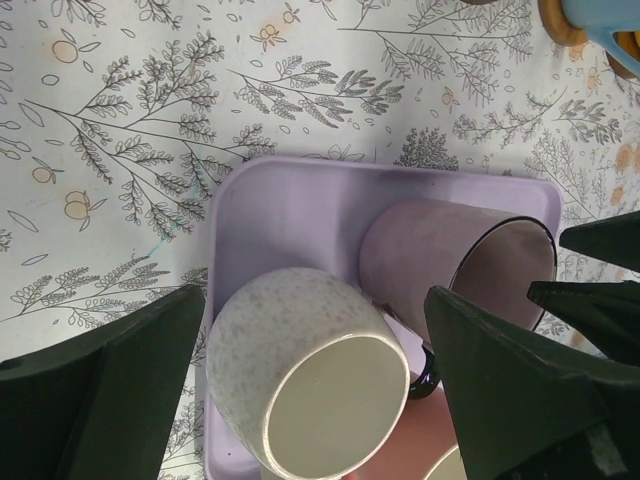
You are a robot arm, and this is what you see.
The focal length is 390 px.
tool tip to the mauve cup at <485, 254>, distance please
Roughly 15.4 cm
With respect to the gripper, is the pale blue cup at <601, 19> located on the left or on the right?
Right
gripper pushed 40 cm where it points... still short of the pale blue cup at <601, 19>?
No
